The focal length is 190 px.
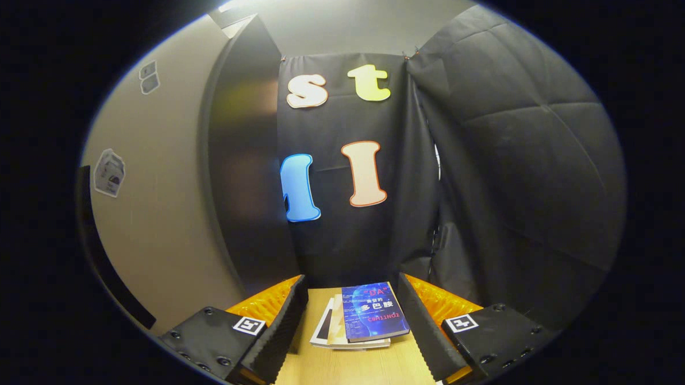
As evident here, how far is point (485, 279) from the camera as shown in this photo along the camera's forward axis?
0.426m

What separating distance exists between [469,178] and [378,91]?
586 mm

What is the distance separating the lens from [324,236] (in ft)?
2.597

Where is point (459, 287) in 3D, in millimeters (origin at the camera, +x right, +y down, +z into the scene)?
(488, 451, 562)

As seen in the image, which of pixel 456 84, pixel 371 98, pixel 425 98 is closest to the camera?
pixel 456 84

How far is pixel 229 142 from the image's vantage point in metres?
0.269

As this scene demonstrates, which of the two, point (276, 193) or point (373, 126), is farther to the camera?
point (373, 126)

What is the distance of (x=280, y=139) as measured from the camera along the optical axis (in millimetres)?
710

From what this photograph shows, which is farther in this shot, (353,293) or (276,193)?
(353,293)

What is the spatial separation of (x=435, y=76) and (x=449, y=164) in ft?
1.362

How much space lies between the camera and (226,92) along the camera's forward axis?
229 millimetres

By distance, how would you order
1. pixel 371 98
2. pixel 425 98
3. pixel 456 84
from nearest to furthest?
pixel 456 84, pixel 425 98, pixel 371 98

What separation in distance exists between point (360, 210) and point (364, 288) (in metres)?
0.371

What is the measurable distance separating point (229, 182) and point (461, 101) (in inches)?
26.33

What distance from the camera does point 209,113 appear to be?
0.199m

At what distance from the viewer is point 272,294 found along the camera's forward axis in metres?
0.106

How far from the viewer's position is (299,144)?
2.423ft

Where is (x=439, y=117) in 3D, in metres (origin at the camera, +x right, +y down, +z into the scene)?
(0.371, -0.337, 0.595)

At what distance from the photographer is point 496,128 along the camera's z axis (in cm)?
32.8

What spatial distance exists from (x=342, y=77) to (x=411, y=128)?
1.402 ft

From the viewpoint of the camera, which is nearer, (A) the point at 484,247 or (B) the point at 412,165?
(A) the point at 484,247

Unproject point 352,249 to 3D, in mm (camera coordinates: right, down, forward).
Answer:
(45, 299, 810)

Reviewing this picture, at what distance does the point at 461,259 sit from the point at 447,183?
36.4 centimetres
